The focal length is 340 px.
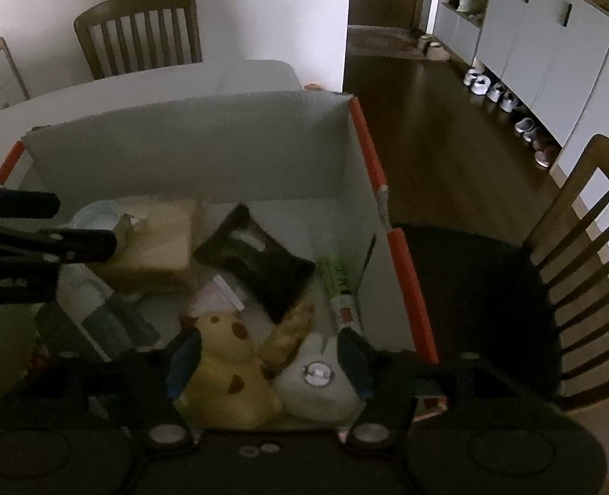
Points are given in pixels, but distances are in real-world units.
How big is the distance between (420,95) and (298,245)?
199.1cm

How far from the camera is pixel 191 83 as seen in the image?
0.44 metres

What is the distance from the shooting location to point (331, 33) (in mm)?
1084

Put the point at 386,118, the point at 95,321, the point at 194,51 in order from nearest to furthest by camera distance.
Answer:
the point at 95,321
the point at 194,51
the point at 386,118

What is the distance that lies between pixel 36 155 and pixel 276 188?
0.714ft

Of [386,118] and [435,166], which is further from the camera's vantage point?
[386,118]

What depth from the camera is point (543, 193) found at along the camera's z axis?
1.46 m

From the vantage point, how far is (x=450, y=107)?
183.3 cm

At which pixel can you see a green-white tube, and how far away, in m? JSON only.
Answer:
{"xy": [337, 279], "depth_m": 0.245}

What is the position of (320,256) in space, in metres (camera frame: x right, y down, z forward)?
(0.013, 0.007, 0.271)

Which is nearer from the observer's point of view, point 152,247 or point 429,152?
point 152,247

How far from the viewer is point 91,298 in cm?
15.6

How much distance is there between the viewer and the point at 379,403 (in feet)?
0.22

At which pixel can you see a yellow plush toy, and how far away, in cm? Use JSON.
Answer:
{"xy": [228, 364], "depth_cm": 16.8}

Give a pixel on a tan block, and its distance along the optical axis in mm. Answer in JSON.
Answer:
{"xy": [158, 237], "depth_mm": 230}

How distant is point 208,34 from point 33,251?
1.19 meters

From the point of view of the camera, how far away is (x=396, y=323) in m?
0.16

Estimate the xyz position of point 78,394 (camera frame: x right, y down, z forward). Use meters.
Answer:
(-0.052, 0.034, 0.062)

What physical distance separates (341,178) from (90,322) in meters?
0.22

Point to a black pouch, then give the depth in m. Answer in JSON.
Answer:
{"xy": [254, 256], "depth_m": 0.237}

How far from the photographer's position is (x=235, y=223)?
0.797 feet
